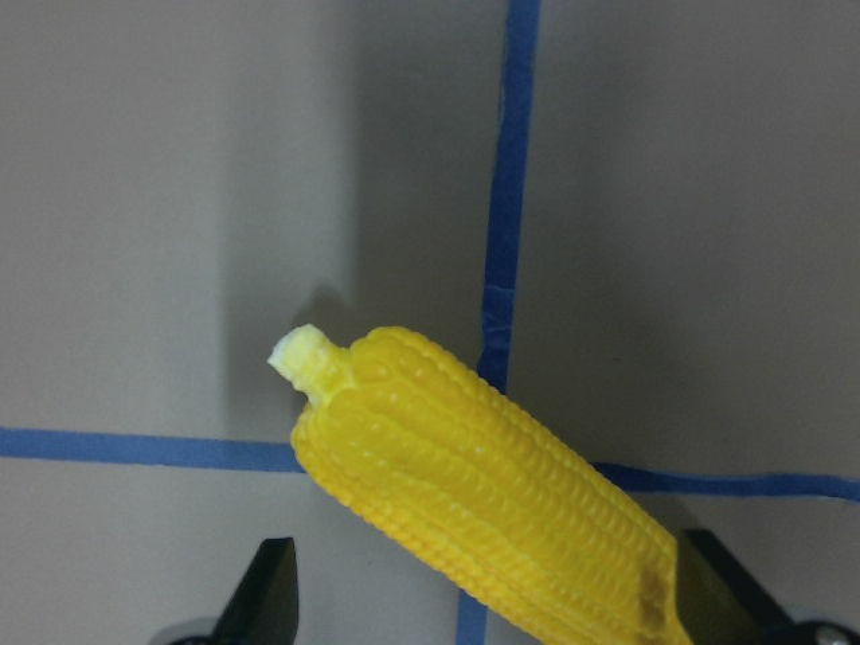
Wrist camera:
how far the corn from gripper fingers
(in millimetres) Return JSON.
=> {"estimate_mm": 16}
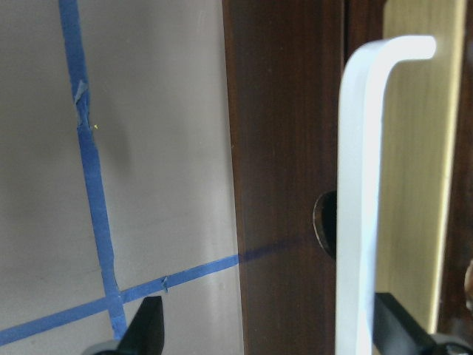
how far the metal handle near <363, 200> from gripper fingers
(in millimetres) Return JSON.
=> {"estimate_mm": 73}
